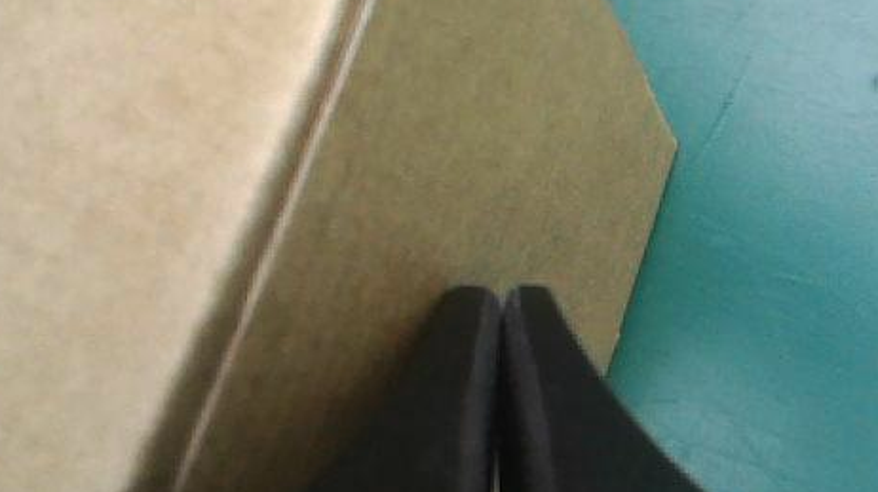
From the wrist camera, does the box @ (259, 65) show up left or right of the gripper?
left
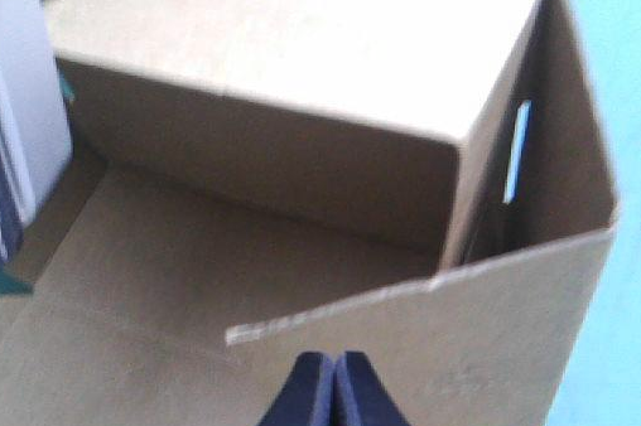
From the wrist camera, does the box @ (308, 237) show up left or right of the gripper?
left
